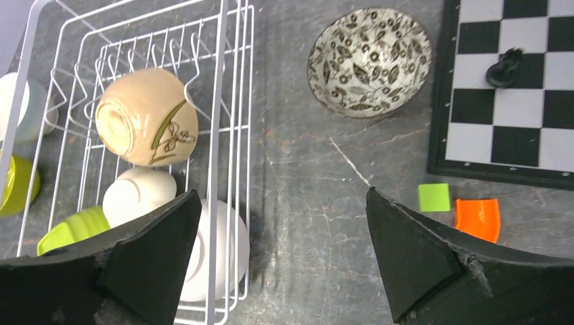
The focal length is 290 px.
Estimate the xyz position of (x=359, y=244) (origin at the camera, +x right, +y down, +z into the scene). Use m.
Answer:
(0.076, 0.084, 0.301)

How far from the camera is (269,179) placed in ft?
1.149

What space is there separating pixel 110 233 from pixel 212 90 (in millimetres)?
343

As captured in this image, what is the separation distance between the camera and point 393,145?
0.310 m

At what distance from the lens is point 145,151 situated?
0.305m

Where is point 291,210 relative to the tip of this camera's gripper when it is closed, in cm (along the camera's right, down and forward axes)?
(0.8, 3.6, 18.4)

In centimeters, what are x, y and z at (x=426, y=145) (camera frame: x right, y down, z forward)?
(14.5, -1.8, 29.9)

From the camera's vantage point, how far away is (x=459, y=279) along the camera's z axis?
70mm

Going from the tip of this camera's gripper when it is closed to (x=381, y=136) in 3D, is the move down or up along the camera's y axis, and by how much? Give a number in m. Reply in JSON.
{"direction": "up", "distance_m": 0.046}

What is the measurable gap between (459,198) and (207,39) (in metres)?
0.387

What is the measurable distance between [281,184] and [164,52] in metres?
0.293

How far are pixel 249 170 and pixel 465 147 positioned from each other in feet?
0.759

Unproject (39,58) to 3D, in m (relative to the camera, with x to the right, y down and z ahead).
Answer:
(-0.485, -0.207, 0.571)

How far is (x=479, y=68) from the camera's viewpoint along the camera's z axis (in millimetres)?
277

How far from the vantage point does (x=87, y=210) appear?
0.372 metres

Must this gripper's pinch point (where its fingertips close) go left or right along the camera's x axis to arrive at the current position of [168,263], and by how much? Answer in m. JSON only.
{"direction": "left", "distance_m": 0.042}

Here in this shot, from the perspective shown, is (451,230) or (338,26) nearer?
(451,230)

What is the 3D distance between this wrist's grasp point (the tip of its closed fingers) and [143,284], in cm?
7.6

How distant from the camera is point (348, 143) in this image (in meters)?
0.327

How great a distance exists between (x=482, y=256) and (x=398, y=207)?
0.046 meters

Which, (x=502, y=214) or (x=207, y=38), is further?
(x=207, y=38)

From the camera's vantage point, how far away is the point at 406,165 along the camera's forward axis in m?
0.302

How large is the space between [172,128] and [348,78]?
0.200m

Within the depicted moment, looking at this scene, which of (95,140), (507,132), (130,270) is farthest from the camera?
(95,140)

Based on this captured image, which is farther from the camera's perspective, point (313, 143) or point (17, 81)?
point (17, 81)

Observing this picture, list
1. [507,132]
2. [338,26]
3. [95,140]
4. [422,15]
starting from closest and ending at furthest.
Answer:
[507,132]
[338,26]
[422,15]
[95,140]

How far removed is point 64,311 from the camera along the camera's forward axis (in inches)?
2.36
